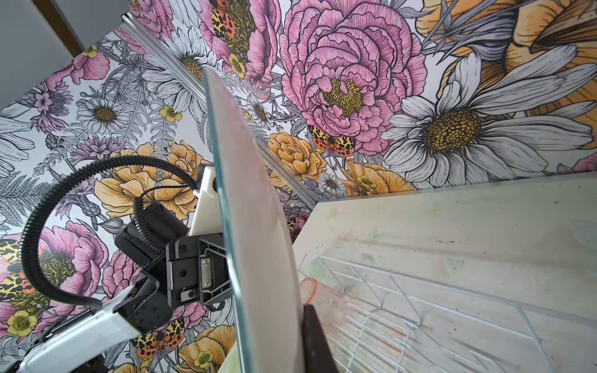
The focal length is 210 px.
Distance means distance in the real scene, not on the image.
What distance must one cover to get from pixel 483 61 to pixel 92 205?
98.7cm

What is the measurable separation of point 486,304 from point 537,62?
316 mm

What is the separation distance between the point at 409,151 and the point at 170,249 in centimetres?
50.8

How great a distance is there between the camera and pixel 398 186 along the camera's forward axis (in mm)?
605

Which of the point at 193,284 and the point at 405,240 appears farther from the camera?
the point at 405,240

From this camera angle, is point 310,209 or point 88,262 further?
point 310,209

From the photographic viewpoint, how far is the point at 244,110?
0.775 m

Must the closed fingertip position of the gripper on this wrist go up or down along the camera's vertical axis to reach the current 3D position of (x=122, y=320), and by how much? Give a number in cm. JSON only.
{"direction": "down", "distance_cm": 10.4}

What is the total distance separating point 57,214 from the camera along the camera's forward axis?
0.616 meters

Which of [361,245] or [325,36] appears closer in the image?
[325,36]

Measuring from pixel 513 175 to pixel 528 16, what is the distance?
26.1 cm

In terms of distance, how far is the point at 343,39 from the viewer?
0.390 metres

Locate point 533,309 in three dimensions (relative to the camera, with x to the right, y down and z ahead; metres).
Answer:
(0.311, 0.134, 0.269)

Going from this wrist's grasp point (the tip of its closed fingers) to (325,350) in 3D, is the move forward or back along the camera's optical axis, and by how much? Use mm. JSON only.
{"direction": "back", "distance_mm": 28}

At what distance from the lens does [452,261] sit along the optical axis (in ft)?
1.242

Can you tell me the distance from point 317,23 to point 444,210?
442 millimetres

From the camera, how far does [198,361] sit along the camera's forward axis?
75.8 centimetres

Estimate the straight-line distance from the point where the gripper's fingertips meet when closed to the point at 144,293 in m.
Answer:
0.278

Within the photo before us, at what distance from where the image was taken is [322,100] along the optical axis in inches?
20.71

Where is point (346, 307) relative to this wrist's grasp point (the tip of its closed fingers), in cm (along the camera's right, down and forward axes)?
(12.7, 19.0, 39.2)

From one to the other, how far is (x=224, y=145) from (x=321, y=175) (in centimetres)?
75.3

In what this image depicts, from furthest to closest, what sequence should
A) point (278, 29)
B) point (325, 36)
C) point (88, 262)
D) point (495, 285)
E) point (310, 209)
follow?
point (310, 209) → point (88, 262) → point (278, 29) → point (325, 36) → point (495, 285)

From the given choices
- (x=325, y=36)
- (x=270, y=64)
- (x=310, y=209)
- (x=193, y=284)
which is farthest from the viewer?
(x=310, y=209)

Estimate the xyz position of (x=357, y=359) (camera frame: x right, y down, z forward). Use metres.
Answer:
(0.123, 0.284, 0.392)

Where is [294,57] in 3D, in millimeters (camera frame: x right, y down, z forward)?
(5, -302, 480)

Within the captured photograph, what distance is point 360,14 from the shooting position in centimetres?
34.5

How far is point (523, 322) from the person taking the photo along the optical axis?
27.1cm
